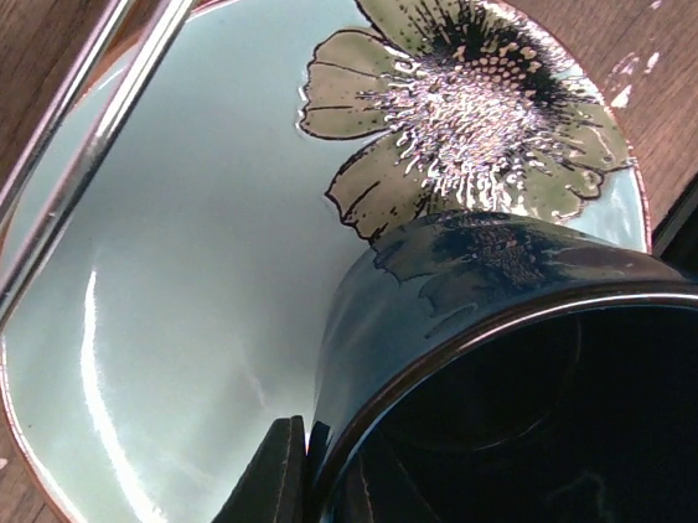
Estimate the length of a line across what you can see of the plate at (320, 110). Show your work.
True size ≈ 17.2 cm
Edge pixels: (3, 402), (555, 41)
Size in the image = √((555 − 3)² + (402 − 41)²) = 660 px
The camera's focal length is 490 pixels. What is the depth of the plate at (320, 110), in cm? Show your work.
Distance from the camera = focal length × true size ÷ size in the image = 490 × 17.2 ÷ 660 = 12.8 cm
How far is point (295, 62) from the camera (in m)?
0.122
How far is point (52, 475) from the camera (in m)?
0.129
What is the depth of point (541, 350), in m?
0.139
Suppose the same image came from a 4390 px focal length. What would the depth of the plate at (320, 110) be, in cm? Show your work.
Distance from the camera = focal length × true size ÷ size in the image = 4390 × 17.2 ÷ 660 = 114.4 cm
